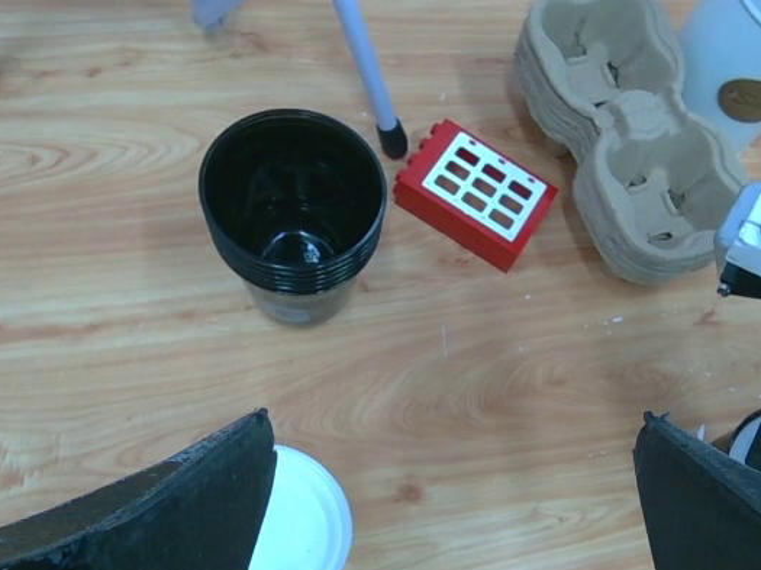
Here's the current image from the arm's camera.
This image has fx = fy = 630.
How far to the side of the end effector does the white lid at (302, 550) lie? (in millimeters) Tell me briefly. Looks like 83 millimeters left.
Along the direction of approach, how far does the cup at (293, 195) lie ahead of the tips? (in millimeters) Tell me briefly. Approximately 218 millimeters.
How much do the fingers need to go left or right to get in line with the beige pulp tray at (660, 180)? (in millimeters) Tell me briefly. Something like 146 millimeters right.
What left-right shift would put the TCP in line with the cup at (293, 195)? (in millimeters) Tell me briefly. 96 millimeters left, approximately.
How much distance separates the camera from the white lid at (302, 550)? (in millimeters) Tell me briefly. Close to 333 millimeters.
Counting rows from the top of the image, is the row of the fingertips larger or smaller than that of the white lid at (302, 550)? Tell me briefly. The row number is smaller for the fingertips.
